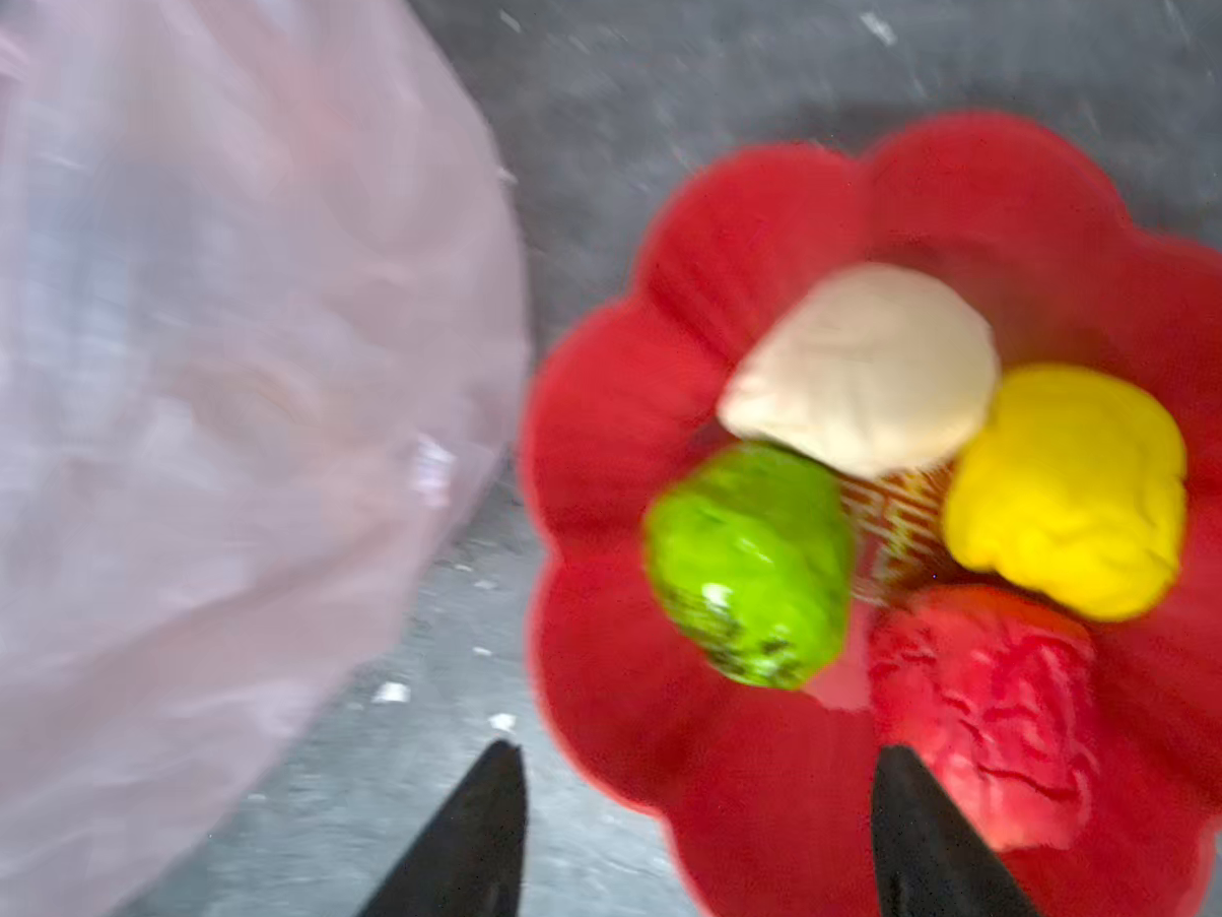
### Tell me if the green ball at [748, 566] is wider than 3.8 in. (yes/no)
no

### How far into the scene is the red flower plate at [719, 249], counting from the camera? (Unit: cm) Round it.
25 cm

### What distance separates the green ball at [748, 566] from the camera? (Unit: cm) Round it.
20 cm

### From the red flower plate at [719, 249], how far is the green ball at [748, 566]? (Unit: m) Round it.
0.11 m

